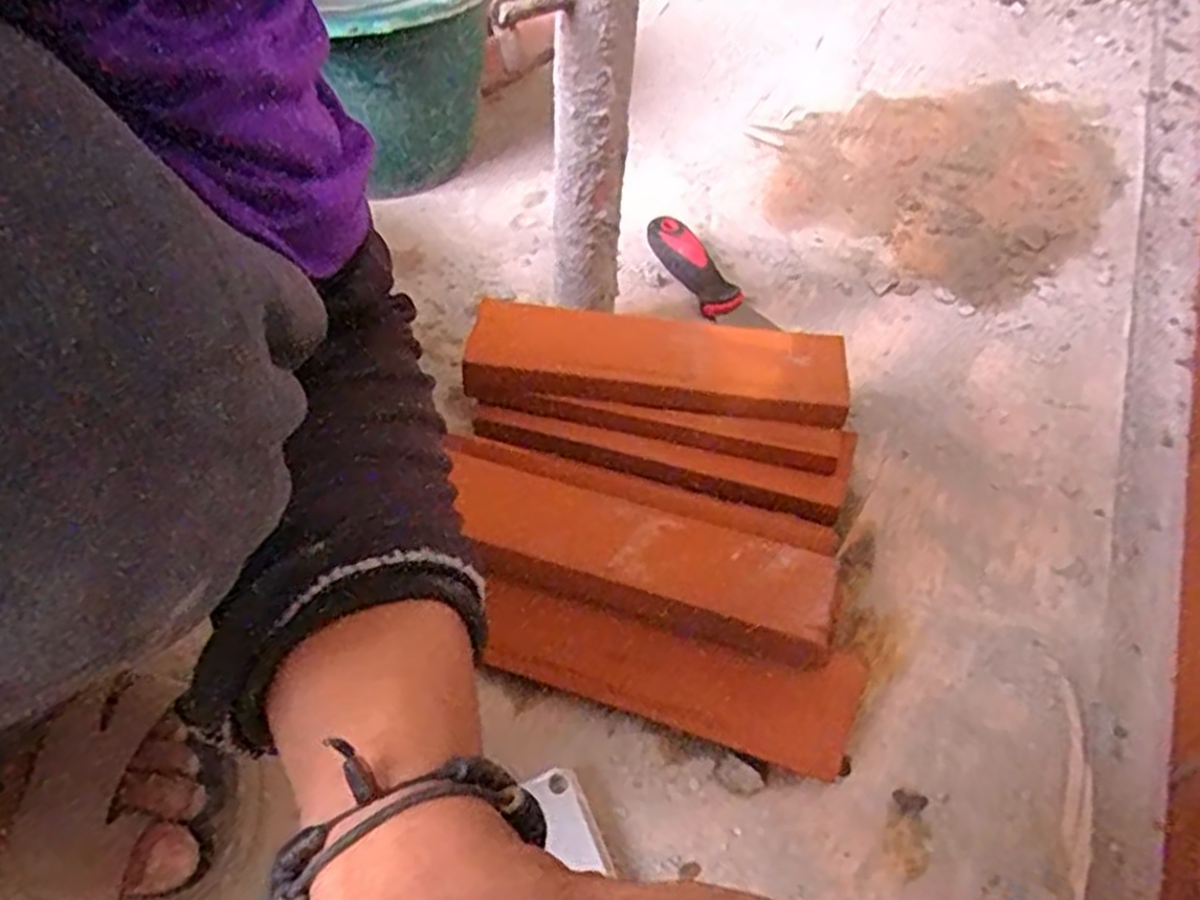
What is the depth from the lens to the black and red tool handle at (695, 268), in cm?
67.0
